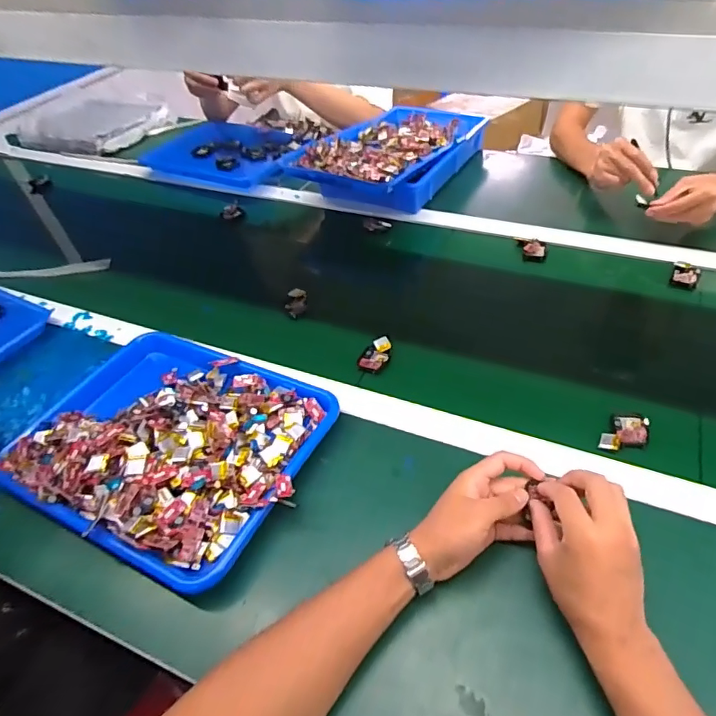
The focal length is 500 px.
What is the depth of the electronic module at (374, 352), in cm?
67.3
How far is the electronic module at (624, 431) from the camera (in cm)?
56.0
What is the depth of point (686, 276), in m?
0.747
